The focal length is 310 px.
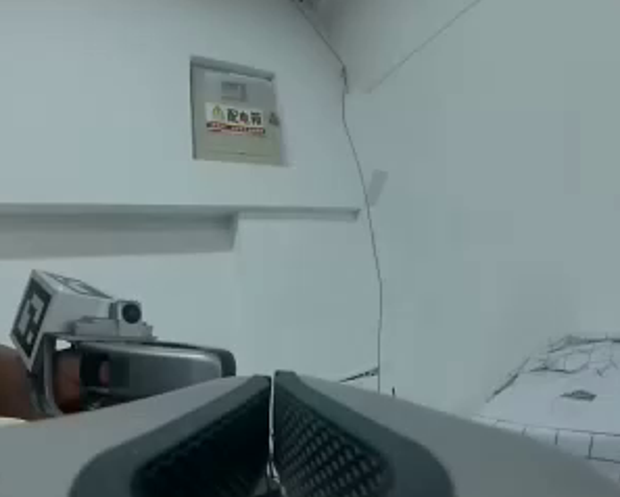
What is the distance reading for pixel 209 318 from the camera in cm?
125.9

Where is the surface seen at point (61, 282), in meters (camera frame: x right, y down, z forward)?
(-0.201, 0.031, 0.214)

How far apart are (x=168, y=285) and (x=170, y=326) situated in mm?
167

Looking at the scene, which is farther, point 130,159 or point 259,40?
point 259,40

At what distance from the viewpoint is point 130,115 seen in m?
1.080

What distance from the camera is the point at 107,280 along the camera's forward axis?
1.070 metres

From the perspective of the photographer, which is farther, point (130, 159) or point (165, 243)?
point (165, 243)

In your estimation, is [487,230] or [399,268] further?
[399,268]

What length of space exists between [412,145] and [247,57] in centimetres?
94.6

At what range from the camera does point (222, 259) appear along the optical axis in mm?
1330

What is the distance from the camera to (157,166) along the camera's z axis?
1.108m

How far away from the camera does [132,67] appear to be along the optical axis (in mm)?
1110

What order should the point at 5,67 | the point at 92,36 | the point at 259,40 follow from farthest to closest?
1. the point at 259,40
2. the point at 92,36
3. the point at 5,67

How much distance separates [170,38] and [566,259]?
188.1cm

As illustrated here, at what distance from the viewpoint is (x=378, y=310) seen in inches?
64.11

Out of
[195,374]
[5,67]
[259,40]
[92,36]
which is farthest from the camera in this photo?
[259,40]

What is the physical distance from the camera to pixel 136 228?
1.159m

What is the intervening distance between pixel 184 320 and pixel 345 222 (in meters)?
0.908

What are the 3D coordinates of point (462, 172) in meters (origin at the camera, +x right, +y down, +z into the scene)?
(0.649, -0.315, 1.258)

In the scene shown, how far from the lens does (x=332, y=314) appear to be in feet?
4.835

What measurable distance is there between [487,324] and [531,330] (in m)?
0.184

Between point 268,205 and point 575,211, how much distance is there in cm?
116.8

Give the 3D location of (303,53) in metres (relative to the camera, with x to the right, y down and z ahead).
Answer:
(-0.023, -1.136, 1.648)
